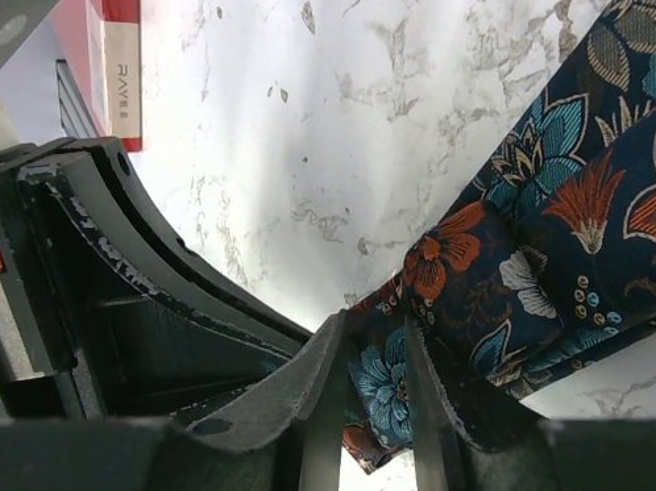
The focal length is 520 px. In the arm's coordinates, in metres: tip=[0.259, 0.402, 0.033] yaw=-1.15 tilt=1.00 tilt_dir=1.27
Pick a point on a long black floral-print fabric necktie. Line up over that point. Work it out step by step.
Long black floral-print fabric necktie: pixel (642, 195)
Going straight down, the gripper lands at: (376, 327)
Offset right in the image ≈ 0.067 m
Offset up in the image ≈ 0.046 m
Image right, in the arm's axes = (cos(yaw), sin(yaw)) = (cos(-1.15), sin(-1.15)) = (0.408, -0.913)
Image up, in the arm's axes = (-sin(yaw), cos(yaw)) = (0.913, 0.408)
Move = offset right · image right + offset up · image up = 0.067 · (0.408, -0.913) + 0.046 · (0.913, 0.408) = (0.069, -0.042) m
New position = tip + move = (0.259, 0.402) + (0.069, -0.042) = (0.328, 0.360) m
Distance to move = √(0.069² + (-0.042)²) = 0.081 m
Lined up to begin with (within 0.02 m)? 0.081 ≥ 0.02, so no
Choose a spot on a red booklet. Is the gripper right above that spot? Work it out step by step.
Red booklet: pixel (98, 17)
Going straight down, the gripper lands at: (376, 327)
Offset right in the image ≈ -0.261 m
Offset up in the image ≈ 0.116 m
Image right, in the arm's axes = (cos(yaw), sin(yaw)) = (cos(-1.15), sin(-1.15)) = (0.408, -0.913)
Image up, in the arm's axes = (-sin(yaw), cos(yaw)) = (0.913, 0.408)
Move = offset right · image right + offset up · image up = -0.261 · (0.408, -0.913) + 0.116 · (0.913, 0.408) = (-0.001, 0.286) m
New position = tip + move = (0.259, 0.402) + (-0.001, 0.286) = (0.258, 0.688) m
Distance to move = √((-0.001)² + 0.286²) = 0.286 m
Lined up (within 0.02 m)? 0.286 ≥ 0.02, so no
